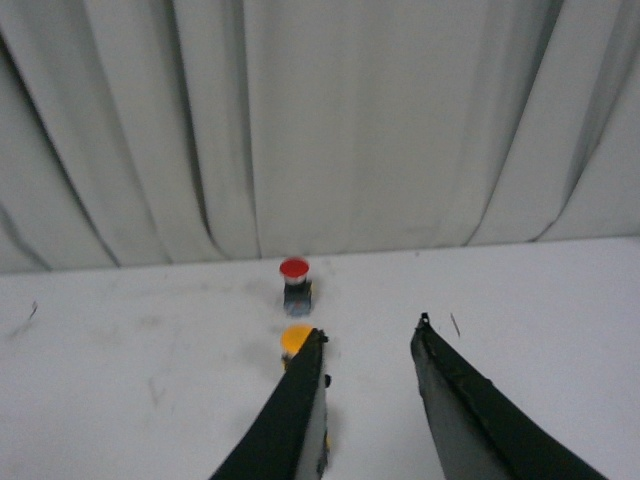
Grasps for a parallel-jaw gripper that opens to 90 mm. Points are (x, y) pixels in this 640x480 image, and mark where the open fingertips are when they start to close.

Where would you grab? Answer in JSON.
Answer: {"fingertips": [[274, 284], [316, 283]]}

